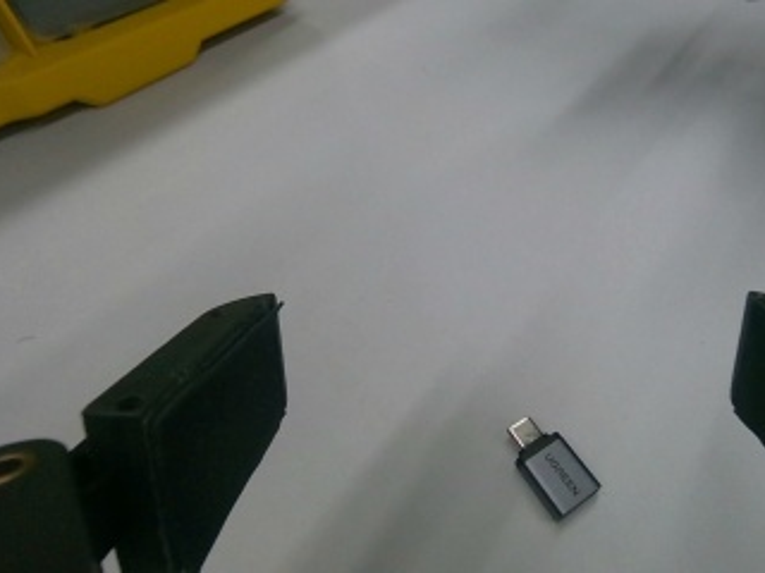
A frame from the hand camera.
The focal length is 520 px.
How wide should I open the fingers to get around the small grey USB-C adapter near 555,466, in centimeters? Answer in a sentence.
The estimated width of the small grey USB-C adapter near 555,466 is 1.5 cm.
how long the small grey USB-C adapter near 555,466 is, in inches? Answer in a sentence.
The longest side of the small grey USB-C adapter near 555,466 is approximately 1.1 in.
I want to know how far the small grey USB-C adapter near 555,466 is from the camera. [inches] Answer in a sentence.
The small grey USB-C adapter near 555,466 is at a depth of 5.4 in.
